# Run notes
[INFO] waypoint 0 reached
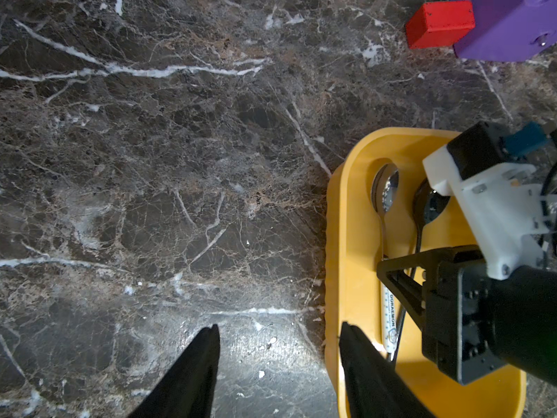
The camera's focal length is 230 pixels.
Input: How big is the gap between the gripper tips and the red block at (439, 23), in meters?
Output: 0.318 m
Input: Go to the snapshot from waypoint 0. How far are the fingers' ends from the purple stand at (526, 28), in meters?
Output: 0.369 m
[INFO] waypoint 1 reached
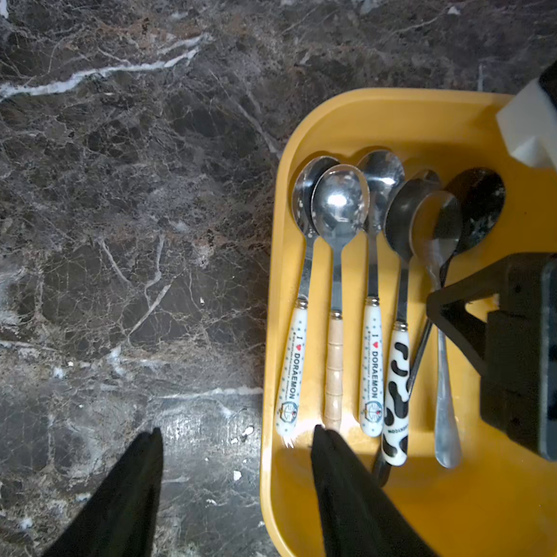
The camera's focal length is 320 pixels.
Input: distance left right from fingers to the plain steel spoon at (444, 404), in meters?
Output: 0.149 m to the right
